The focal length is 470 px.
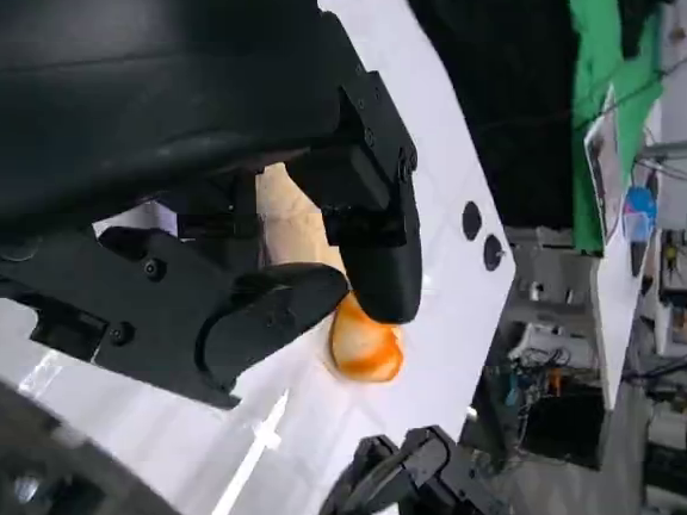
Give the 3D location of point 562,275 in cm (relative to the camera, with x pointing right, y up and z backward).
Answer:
(147.5, -12.5, -314.8)

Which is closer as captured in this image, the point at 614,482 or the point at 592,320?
the point at 592,320

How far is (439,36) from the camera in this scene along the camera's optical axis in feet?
2.760

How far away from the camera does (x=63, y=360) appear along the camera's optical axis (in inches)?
10.66

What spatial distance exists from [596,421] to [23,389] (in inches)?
118.16

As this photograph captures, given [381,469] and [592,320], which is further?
[592,320]

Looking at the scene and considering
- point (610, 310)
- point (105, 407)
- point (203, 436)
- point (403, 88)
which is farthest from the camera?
point (610, 310)

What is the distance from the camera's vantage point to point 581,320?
1313 mm

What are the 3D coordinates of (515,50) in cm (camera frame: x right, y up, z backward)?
(29.6, 35.8, -79.8)

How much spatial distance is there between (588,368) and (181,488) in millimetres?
2625

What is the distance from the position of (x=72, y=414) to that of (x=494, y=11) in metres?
0.817

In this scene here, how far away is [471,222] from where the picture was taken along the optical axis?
0.682 m

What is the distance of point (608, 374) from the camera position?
123.6 cm

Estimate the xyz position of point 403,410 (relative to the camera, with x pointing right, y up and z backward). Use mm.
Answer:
(72, -184, -561)

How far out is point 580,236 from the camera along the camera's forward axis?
0.975m

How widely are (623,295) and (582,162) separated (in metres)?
0.619

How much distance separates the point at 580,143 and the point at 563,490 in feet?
10.822

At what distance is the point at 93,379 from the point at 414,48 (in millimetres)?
477

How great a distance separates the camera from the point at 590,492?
3.836 meters

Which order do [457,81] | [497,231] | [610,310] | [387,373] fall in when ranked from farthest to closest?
[610,310] > [457,81] > [497,231] > [387,373]

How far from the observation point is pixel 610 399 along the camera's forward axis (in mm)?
1300

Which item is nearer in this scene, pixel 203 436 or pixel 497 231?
pixel 203 436

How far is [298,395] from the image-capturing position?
423 mm
